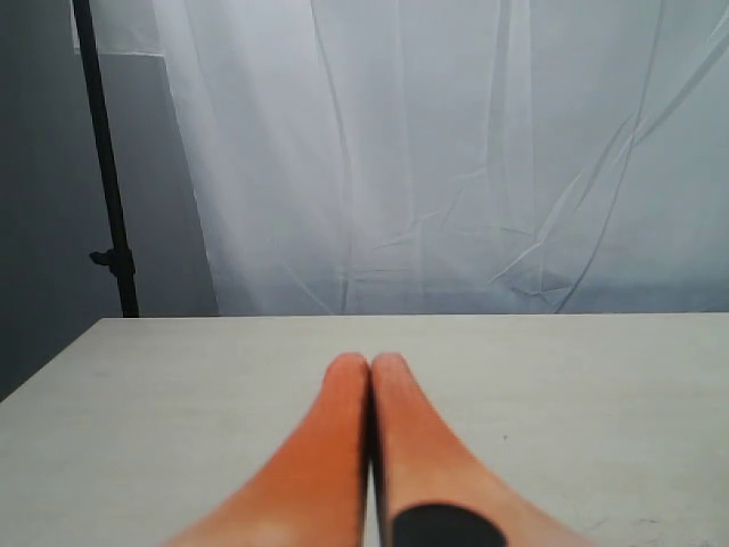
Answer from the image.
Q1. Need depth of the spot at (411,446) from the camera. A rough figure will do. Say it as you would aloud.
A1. eight centimetres

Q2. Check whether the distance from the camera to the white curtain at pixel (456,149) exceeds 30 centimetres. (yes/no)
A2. yes

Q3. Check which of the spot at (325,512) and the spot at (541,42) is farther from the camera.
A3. the spot at (541,42)

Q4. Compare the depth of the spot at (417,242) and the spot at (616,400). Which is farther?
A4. the spot at (417,242)

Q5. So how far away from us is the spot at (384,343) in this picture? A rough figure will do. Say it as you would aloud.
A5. sixty-three centimetres

